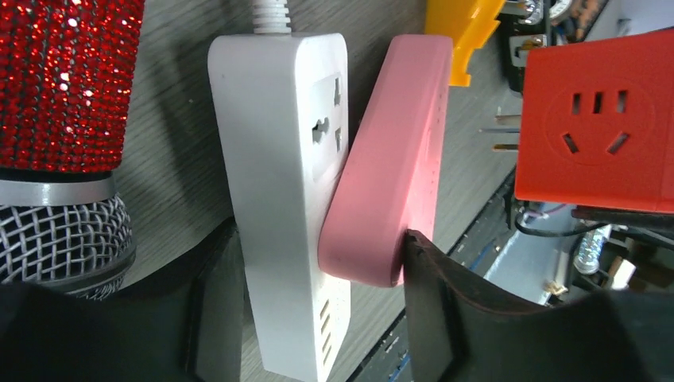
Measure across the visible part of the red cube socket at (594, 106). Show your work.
Real size: about 5.7 cm
Opposite edges: (594, 41), (594, 206)
Size in pixels = 206 - 41 = 165 px
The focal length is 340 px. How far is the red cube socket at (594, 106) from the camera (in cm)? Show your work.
Depth = focal length * real size / size in pixels = 340 * 5.7 / 165 = 11.7 cm
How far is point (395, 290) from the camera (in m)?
0.290
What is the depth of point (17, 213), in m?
0.074
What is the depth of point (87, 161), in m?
0.084
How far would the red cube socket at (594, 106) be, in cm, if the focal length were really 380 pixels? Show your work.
Depth = focal length * real size / size in pixels = 380 * 5.7 / 165 = 13.1 cm
